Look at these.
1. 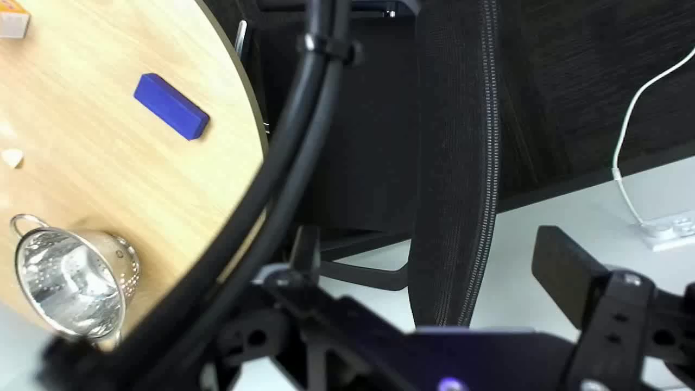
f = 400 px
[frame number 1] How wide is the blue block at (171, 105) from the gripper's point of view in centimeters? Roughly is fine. Approximately 6cm.
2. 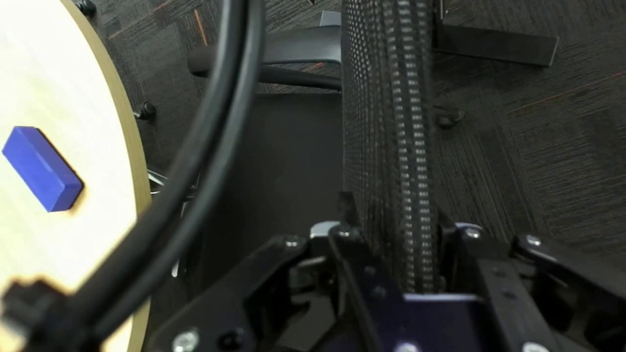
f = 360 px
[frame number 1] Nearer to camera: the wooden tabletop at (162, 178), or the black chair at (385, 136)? The wooden tabletop is the nearer one.
